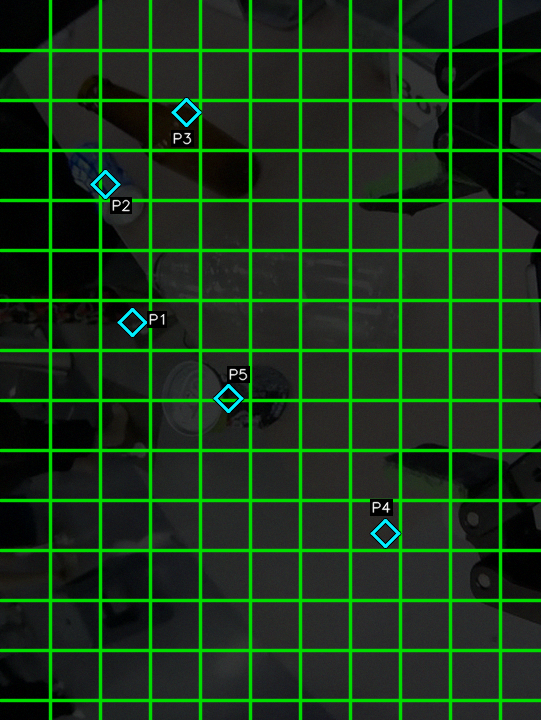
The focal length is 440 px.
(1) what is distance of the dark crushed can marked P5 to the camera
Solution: 29.4 cm.
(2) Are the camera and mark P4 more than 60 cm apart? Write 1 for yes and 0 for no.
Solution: 0
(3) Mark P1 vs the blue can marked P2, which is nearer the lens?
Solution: The blue can marked P2.
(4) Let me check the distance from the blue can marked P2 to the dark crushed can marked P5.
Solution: 30.2 cm.
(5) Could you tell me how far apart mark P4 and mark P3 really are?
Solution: 37.6 cm.
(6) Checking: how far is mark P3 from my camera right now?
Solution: 30.1 cm.
